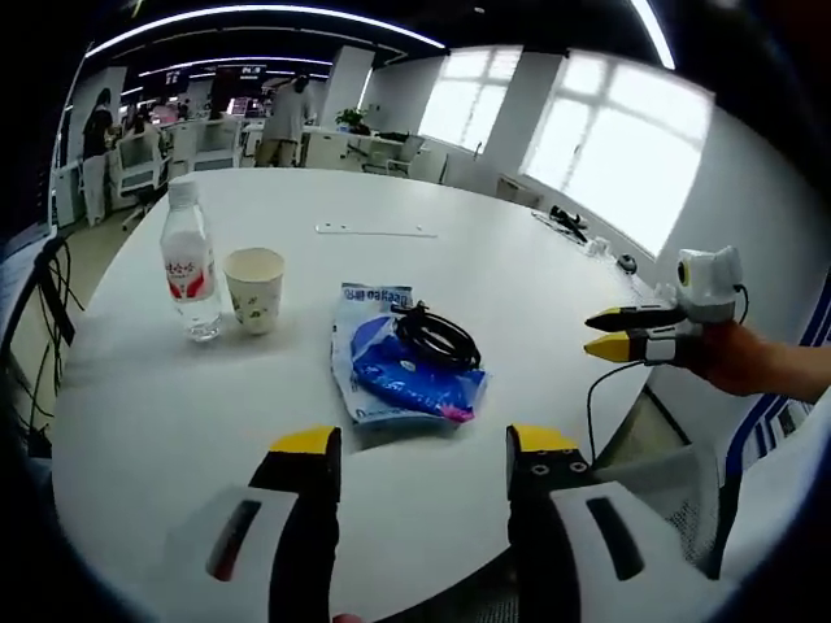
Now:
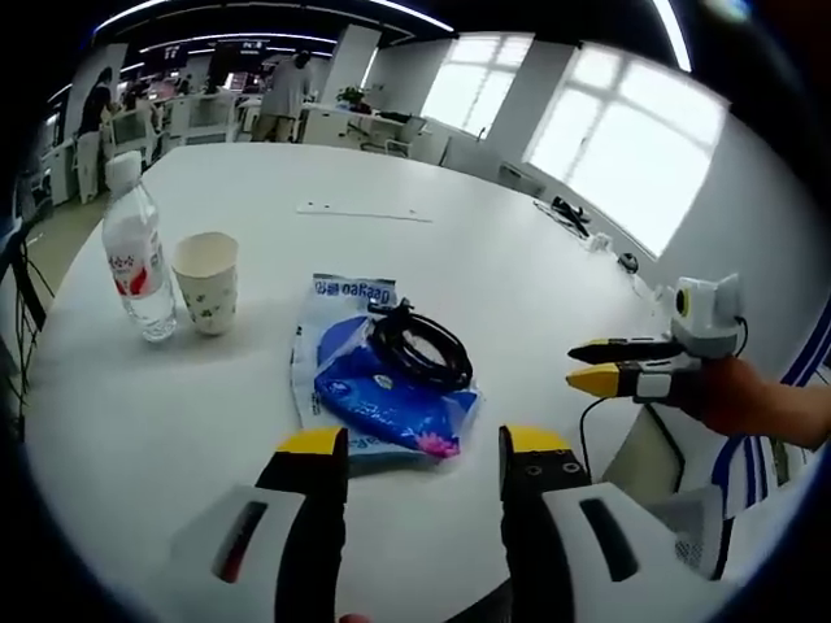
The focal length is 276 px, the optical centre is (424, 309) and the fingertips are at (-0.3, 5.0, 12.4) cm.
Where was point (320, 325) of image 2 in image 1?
[351, 323]
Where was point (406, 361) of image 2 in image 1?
[426, 349]
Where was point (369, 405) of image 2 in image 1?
[397, 383]
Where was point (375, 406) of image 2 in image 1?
[403, 384]
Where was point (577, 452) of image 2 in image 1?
[582, 438]
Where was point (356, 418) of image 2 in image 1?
[387, 394]
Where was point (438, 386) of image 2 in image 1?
[453, 368]
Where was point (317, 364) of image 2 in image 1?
[352, 353]
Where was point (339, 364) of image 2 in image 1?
[371, 352]
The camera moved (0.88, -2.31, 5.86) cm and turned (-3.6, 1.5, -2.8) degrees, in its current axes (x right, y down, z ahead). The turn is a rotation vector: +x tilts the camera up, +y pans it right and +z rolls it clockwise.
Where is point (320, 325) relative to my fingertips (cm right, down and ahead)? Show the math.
Match in image 1: (351, 323)
Lens distortion: too large to triangulate
Estimated depth ≈ 26.4 cm
Right of the camera ≈ -10.5 cm
Down from the camera ≈ 1.6 cm
From the fingertips = (right, down, depth) − fingertips = (-10.5, 1.6, 26.4) − (-0.3, 5.0, 12.4) = (-10.2, -3.4, 14.0) cm
Would the fingertips close on that exact spot? no
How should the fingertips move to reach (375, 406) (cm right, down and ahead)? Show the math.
Match in image 1: (403, 384)
Lens distortion: too large to triangulate
Estimated depth ≈ 21.0 cm
Right of the camera ≈ -3.9 cm
Down from the camera ≈ 7.9 cm
From the fingertips = (right, down, depth) − fingertips = (-3.9, 7.9, 21.0) − (-0.3, 5.0, 12.4) = (-3.6, 2.9, 8.6) cm
Would the fingertips close on that exact spot? no
